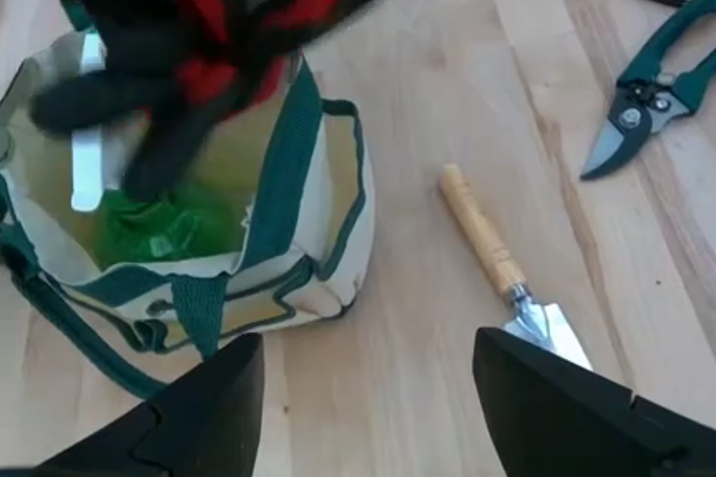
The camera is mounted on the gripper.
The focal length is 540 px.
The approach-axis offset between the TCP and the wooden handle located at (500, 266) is 19 centimetres.
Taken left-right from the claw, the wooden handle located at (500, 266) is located 10 centimetres to the right.
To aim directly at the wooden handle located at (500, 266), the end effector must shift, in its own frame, down.
